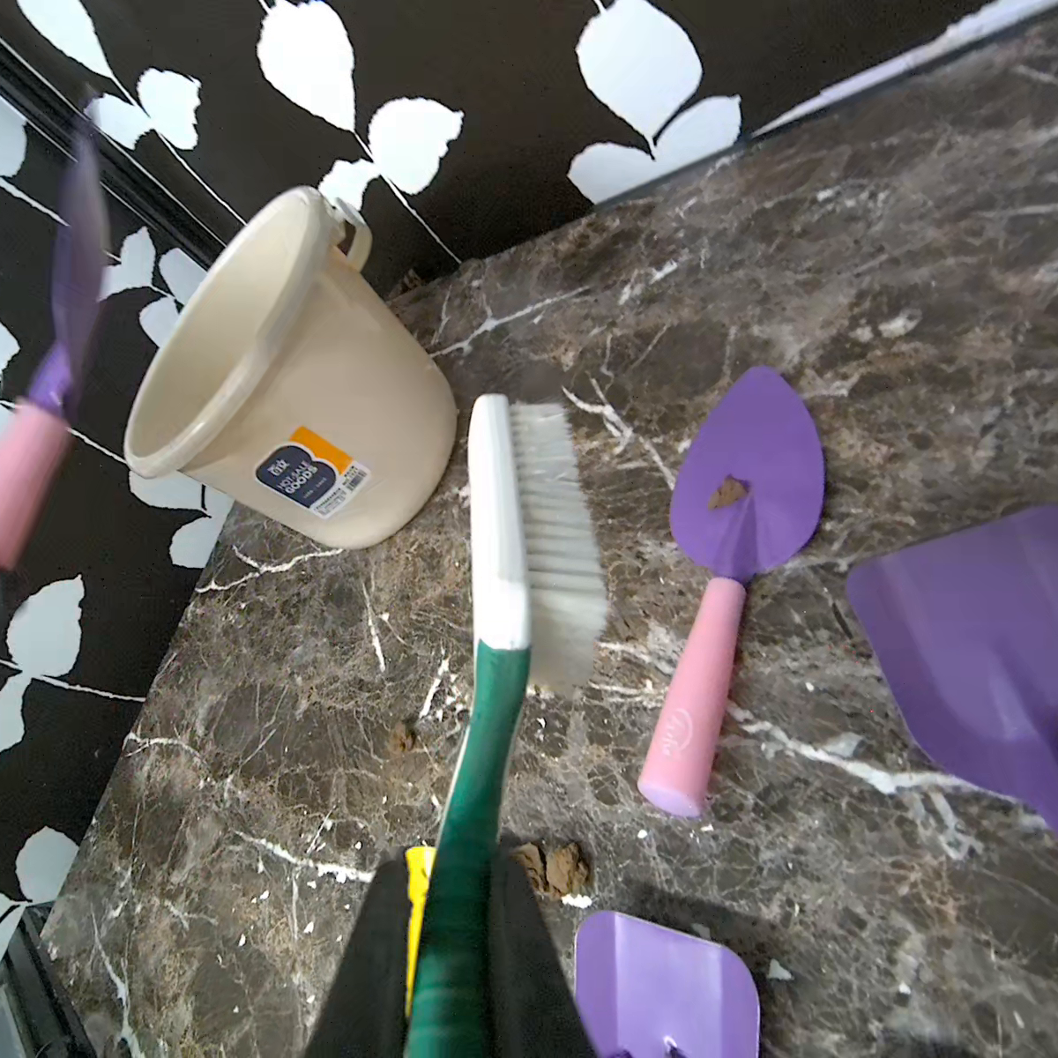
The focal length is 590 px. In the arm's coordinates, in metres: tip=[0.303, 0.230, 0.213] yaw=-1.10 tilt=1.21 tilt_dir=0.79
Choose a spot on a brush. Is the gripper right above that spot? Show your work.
Brush: pixel (499, 550)
Spot straight below the gripper: (447, 881)
Gap right in the image ≈ 0.009 m
Gap up in the image ≈ 0.062 m
Image right, in the arm's axes = (cos(yaw), sin(yaw)) = (cos(-1.10), sin(-1.10)) = (0.454, -0.891)
Image up, in the arm's axes = (-sin(yaw), cos(yaw)) = (0.891, 0.454)
Move = gap right × image right + gap up × image up = 0.009 × (0.454, -0.891) + 0.062 × (0.891, 0.454) = (0.059, 0.020) m
Goal = tip + move = (0.303, 0.230) + (0.059, 0.020) = (0.362, 0.250) m
Distance to move = √(0.059² + 0.020²) = 0.062 m
Lined up (within 0.02 m)? 0.062 ≥ 0.02, so no
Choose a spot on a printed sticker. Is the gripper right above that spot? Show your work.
Printed sticker: pixel (309, 476)
Spot straight below the gripper: (447, 881)
Gap right in the image ≈ -0.195 m
Gap up in the image ≈ 0.258 m
Image right, in the arm's axes = (cos(yaw), sin(yaw)) = (cos(-1.10), sin(-1.10)) = (0.454, -0.891)
Image up, in the arm's axes = (-sin(yaw), cos(yaw)) = (0.891, 0.454)
Move = gap right × image right + gap up × image up = -0.195 × (0.454, -0.891) + 0.258 × (0.891, 0.454) = (0.141, 0.291) m
Goal = tip + move = (0.303, 0.230) + (0.141, 0.291) = (0.444, 0.521) m
Distance to move = √(0.141² + 0.291²) = 0.323 m
Lined up (within 0.02 m)? 0.323 ≥ 0.02, so no
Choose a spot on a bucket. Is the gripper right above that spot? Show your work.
Bucket: pixel (338, 384)
Spot straight below the gripper: (447, 881)
Gap right in the image ≈ -0.146 m
Gap up in the image ≈ 0.286 m
Image right, in the arm's axes = (cos(yaw), sin(yaw)) = (cos(-1.10), sin(-1.10)) = (0.454, -0.891)
Image up, in the arm's axes = (-sin(yaw), cos(yaw)) = (0.891, 0.454)
Move = gap right × image right + gap up × image up = -0.146 × (0.454, -0.891) + 0.286 × (0.891, 0.454) = (0.189, 0.260) m
Goal = tip + move = (0.303, 0.230) + (0.189, 0.260) = (0.492, 0.490) m
Distance to move = √(0.189² + 0.260²) = 0.321 m
Lined up (within 0.02 m)? 0.321 ≥ 0.02, so no
